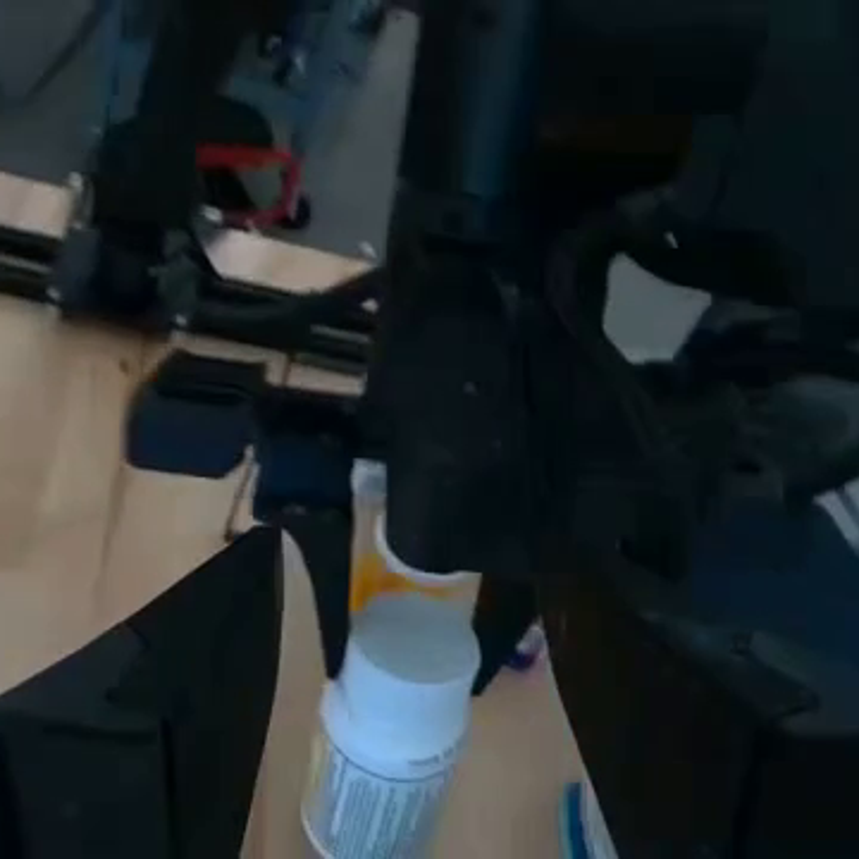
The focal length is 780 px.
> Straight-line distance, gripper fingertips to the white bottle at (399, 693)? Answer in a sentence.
Measured at the fingertips, my distance to the white bottle at (399, 693) is 14.2 cm.
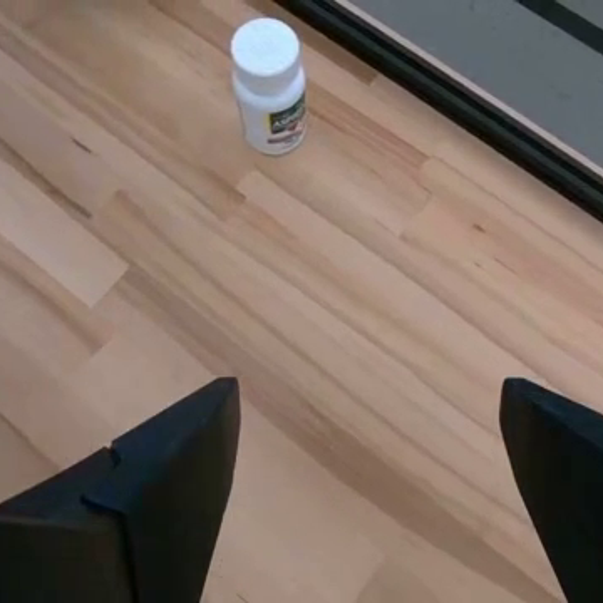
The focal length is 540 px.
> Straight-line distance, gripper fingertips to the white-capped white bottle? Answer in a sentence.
Measured at the fingertips, my distance to the white-capped white bottle is 29.2 cm.
